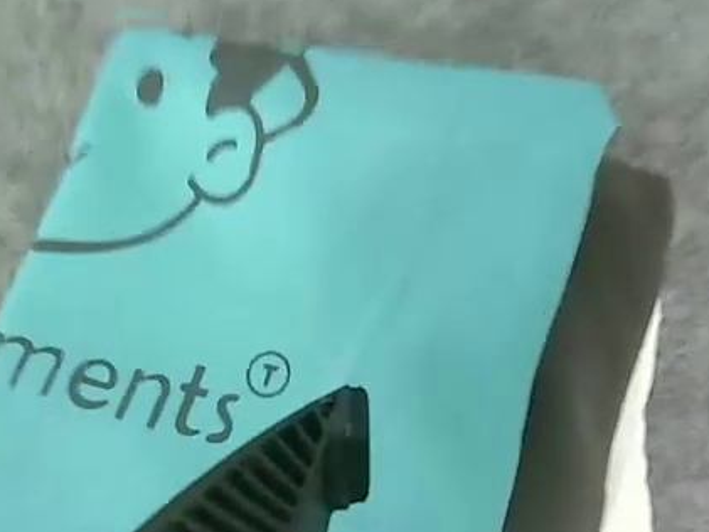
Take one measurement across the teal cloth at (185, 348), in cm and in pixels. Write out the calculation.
Physical size ≈ 13.6 cm
Endpoints: (5, 302), (519, 435)
Size in the image = √((519 - 5)² + (435 - 302)²) = 531 px
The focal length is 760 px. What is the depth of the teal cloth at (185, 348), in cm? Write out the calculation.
Distance from the camera = focal length × physical size / size in the image = 760 × 13.6 / 531 = 19.5 cm
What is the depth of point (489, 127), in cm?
18.4
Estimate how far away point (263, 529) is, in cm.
9.7
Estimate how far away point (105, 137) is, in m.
0.20
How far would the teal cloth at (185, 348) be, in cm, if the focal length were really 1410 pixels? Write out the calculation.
Distance from the camera = focal length × physical size / size in the image = 1410 × 13.6 / 531 = 36.1 cm
